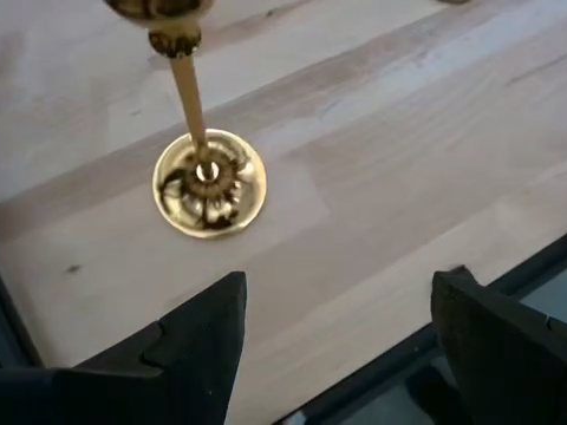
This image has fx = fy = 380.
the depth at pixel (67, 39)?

25.3 centimetres

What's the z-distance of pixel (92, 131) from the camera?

24.4 centimetres

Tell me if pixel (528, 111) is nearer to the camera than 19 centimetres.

no

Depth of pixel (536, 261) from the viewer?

25.4 centimetres

